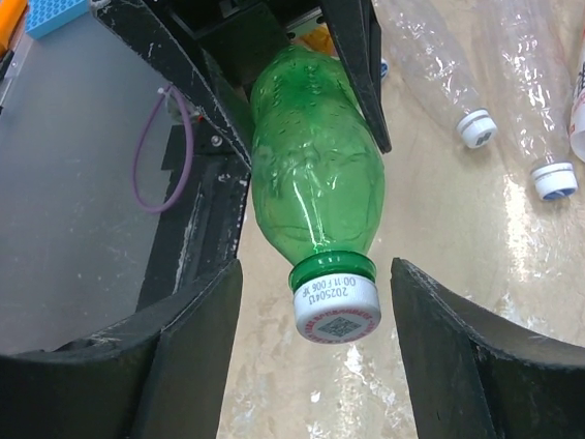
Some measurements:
Taking depth into account, the white cap at x=336, y=305 and the green bottle at x=317, y=167 are 5.5 cm apart.
The range from the camera to the white cap at x=336, y=305 is 12.7 cm.
The real width of the white cap at x=336, y=305 is roughly 2.8 cm.
The breadth of the green bottle at x=317, y=167 is about 5.6 cm.
